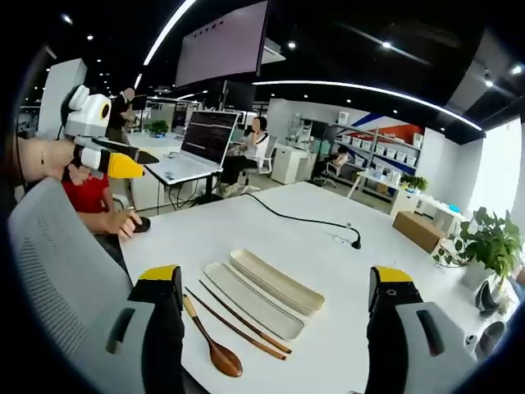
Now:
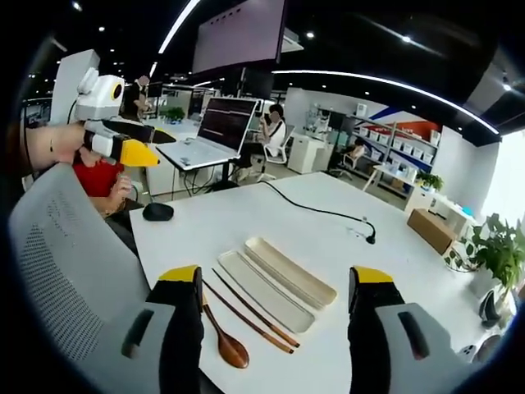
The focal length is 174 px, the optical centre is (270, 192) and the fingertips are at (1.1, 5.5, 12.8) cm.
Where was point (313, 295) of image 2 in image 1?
[301, 302]
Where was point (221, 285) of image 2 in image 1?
[208, 296]
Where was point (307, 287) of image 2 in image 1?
[294, 295]
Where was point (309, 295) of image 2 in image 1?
[297, 302]
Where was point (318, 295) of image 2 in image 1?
[306, 302]
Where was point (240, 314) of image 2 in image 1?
[229, 323]
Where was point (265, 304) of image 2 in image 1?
[253, 313]
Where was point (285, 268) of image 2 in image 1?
[271, 277]
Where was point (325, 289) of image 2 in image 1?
[312, 295]
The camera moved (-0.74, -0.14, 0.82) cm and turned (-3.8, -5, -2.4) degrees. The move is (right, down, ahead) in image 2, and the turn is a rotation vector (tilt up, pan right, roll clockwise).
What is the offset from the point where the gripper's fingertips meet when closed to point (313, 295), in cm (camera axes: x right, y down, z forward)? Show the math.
In image 1: (301, 302)
Lens distortion: too large to triangulate
Depth by eye ≈ 30.0 cm
Right of the camera ≈ 8.7 cm
Down from the camera ≈ 20.8 cm
Offset = (right, down, depth) − fingertips = (8.7, 20.8, 30.0) − (1.1, 5.5, 12.8) = (7.6, 15.3, 17.2) cm
Between the fingers? no
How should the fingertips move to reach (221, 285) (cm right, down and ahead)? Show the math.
In image 1: (208, 296)
Lens distortion: too large to triangulate
Depth by eye ≈ 29.6 cm
Right of the camera ≈ -9.7 cm
Down from the camera ≈ 18.3 cm
Offset = (right, down, depth) − fingertips = (-9.7, 18.3, 29.6) − (1.1, 5.5, 12.8) = (-10.8, 12.8, 16.8) cm
Between the fingers? no
